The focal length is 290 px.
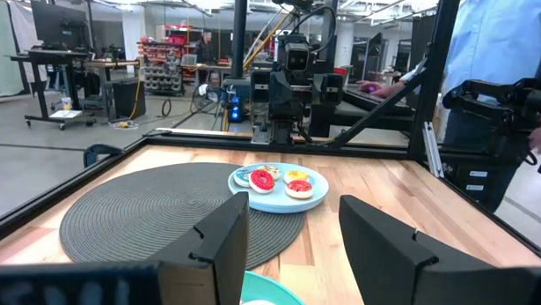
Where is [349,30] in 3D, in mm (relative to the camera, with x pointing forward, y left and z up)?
(3955, -1100, 1691)

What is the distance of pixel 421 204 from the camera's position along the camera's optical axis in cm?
50.1

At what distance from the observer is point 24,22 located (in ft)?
12.490

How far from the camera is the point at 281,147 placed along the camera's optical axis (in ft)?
2.488

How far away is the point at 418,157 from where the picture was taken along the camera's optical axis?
765 mm

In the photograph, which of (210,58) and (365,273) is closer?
(365,273)

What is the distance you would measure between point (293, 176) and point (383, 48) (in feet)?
13.400

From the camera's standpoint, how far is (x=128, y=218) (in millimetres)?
420

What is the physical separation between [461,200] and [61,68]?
454.6 centimetres

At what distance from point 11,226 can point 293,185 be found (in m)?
0.405

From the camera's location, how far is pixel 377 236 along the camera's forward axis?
0.077 metres

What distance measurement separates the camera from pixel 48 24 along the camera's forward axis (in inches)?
137.80

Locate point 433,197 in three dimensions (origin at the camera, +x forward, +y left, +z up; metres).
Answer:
(0.531, -0.307, -0.084)

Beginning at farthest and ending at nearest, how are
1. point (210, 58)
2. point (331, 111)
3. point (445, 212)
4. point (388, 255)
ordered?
point (210, 58), point (331, 111), point (445, 212), point (388, 255)

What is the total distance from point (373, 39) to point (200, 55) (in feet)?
8.551

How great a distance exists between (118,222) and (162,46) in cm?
470.0

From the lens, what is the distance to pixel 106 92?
144.88 inches

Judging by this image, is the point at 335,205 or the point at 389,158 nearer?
the point at 335,205

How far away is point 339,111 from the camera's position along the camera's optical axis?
3.445ft

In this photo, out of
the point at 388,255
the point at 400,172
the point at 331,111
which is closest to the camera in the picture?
the point at 388,255

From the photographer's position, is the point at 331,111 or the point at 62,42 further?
the point at 62,42

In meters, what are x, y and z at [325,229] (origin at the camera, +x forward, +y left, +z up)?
(0.399, -0.078, -0.109)

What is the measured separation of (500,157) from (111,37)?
5.321 m
